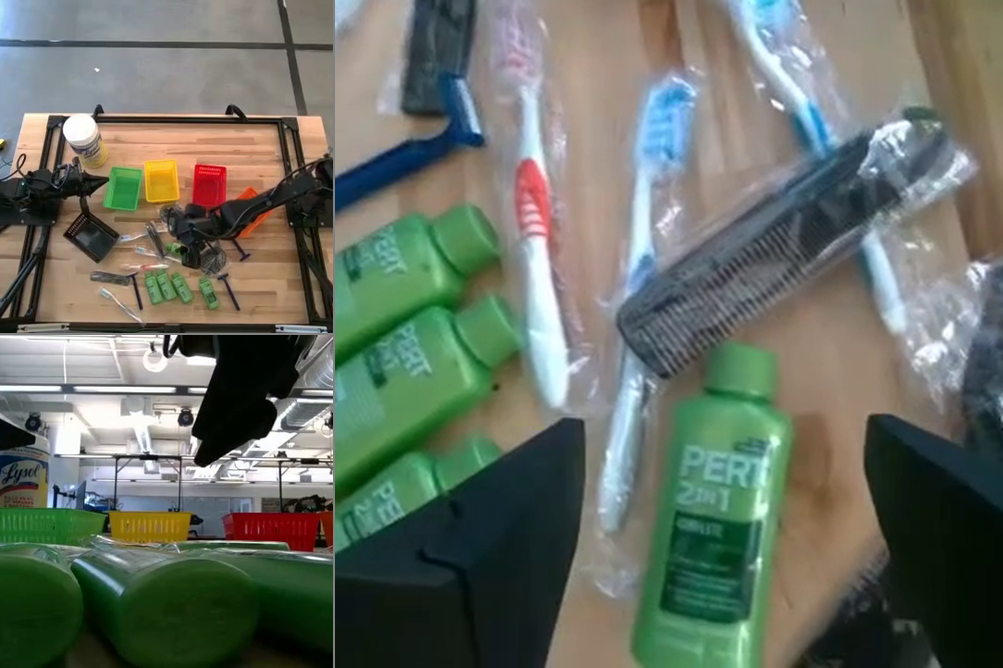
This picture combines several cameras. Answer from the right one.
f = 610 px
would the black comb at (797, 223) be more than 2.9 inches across No.
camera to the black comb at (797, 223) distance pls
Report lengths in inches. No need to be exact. 8 inches.
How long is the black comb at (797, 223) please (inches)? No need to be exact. 5 inches.
